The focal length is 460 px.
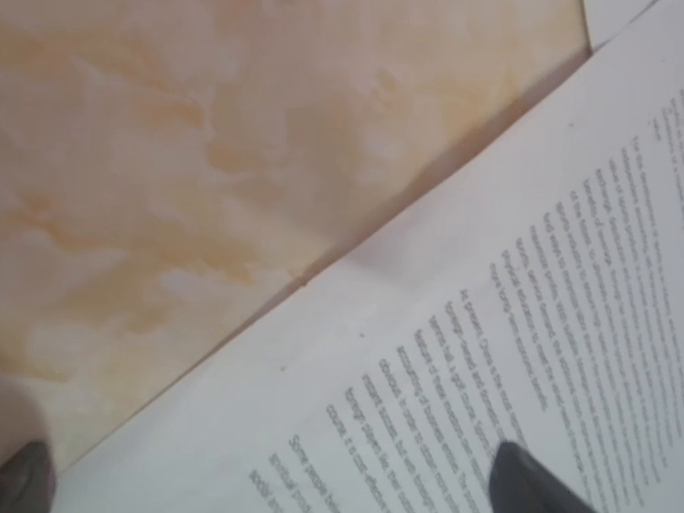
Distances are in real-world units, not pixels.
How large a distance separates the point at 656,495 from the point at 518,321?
0.141m

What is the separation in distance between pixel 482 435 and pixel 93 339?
0.426ft

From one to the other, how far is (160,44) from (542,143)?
11.7cm

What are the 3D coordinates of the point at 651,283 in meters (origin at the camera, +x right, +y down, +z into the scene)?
(0.117, 0.008, 0.201)

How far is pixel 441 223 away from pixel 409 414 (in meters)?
0.055

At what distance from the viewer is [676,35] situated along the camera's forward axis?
17.3 cm

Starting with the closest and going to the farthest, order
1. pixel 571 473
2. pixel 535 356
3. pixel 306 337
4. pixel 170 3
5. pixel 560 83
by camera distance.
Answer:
pixel 170 3 < pixel 306 337 < pixel 560 83 < pixel 535 356 < pixel 571 473

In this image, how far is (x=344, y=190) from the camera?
116 mm

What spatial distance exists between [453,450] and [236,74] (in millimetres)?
130

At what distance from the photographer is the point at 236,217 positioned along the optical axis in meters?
0.102

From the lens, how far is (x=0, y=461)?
0.087m

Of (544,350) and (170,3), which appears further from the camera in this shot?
(544,350)

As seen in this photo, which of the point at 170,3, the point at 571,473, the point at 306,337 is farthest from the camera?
the point at 571,473

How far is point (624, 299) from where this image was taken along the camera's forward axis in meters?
0.194

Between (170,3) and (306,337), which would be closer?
(170,3)

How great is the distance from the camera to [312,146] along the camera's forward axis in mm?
108

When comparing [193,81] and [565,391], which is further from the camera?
[565,391]

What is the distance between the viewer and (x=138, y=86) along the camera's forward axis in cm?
8.3

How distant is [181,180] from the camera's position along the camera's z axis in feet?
0.305

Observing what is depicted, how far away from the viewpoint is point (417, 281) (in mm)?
136

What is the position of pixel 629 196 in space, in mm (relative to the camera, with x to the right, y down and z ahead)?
(100, -22, 180)

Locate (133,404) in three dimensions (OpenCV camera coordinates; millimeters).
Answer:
(-47, 31, 100)

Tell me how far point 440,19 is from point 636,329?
0.485ft
